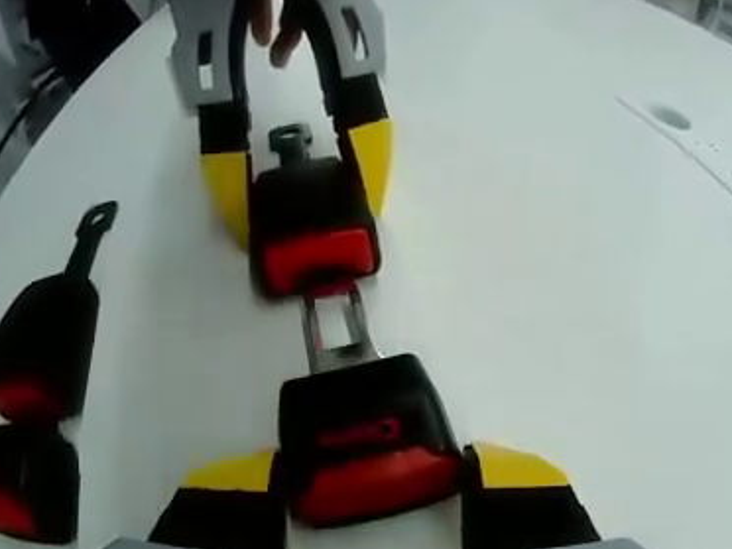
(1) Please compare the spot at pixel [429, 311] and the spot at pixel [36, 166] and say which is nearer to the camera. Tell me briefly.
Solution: the spot at pixel [429, 311]
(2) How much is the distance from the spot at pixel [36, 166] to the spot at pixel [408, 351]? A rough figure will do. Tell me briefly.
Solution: 406 mm or so.
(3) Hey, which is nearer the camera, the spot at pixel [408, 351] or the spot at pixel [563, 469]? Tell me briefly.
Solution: The spot at pixel [563, 469], it seems.
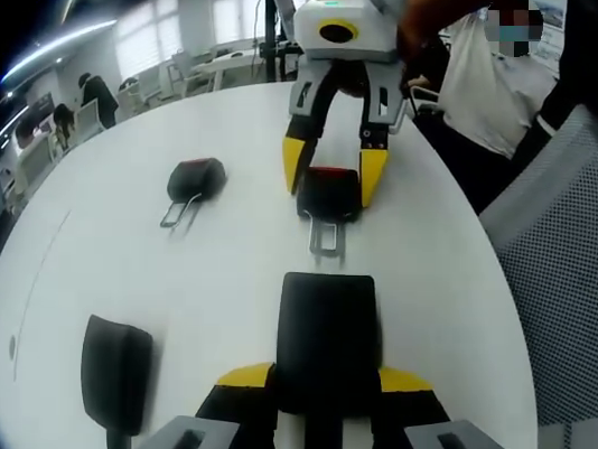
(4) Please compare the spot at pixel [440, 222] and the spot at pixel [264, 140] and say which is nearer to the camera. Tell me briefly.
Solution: the spot at pixel [440, 222]
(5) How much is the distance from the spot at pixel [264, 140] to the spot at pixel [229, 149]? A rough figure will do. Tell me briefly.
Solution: 48 mm or so.
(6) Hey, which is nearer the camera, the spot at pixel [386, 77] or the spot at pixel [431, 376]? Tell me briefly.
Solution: The spot at pixel [431, 376], it seems.
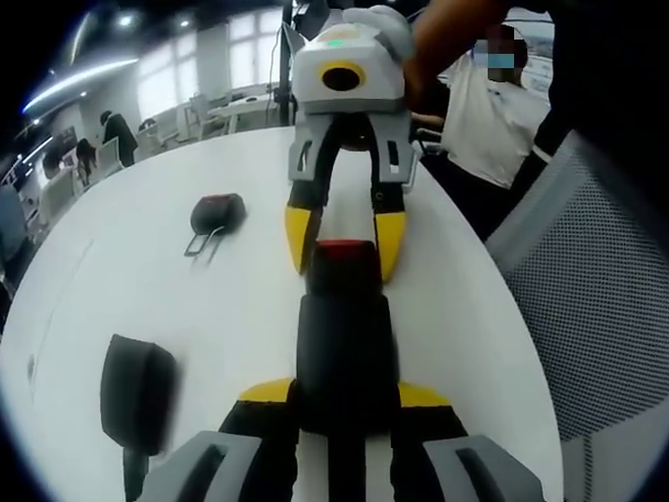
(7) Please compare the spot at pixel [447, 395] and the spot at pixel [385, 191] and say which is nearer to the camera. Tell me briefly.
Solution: the spot at pixel [447, 395]
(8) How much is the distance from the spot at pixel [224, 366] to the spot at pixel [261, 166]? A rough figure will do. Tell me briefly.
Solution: 317 mm or so.
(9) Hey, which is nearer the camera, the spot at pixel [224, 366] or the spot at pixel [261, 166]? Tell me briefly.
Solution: The spot at pixel [224, 366], it seems.
